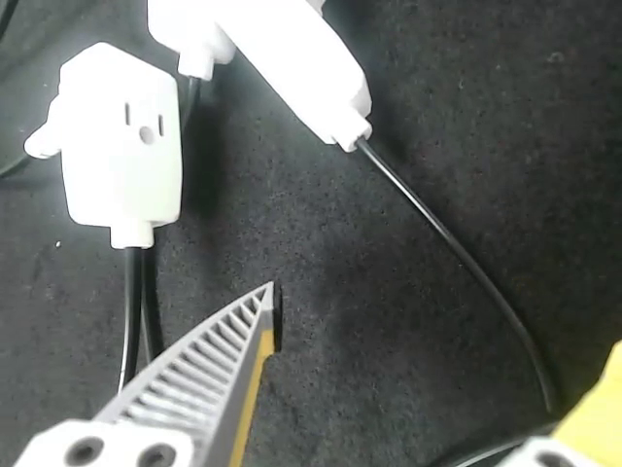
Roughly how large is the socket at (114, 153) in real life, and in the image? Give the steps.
True size: about 5.2 cm
Opposite edges: (80, 224), (156, 68)
Apparent size = sqrt((156 - 80)^2 + (224 - 68)^2) = 174 px
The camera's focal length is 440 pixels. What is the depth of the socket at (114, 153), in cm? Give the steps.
Depth = focal length * true size / apparent size = 440 * 5.2 / 174 = 13.1 cm
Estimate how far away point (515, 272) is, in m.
0.122
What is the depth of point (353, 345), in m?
0.135
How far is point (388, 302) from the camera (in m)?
0.133
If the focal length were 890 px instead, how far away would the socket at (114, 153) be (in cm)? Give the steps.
Depth = focal length * true size / apparent size = 890 * 5.2 / 174 = 26.6 cm
